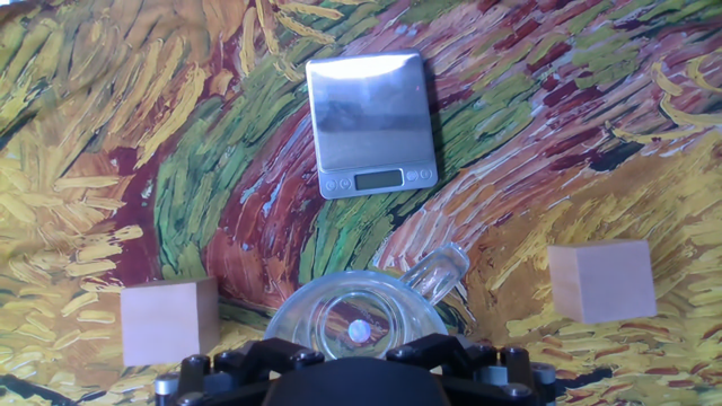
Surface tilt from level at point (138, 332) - 2 deg
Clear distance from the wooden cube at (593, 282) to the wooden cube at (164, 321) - 289 mm
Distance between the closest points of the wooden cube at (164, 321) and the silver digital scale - 116 mm
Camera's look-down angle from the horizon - 87 deg
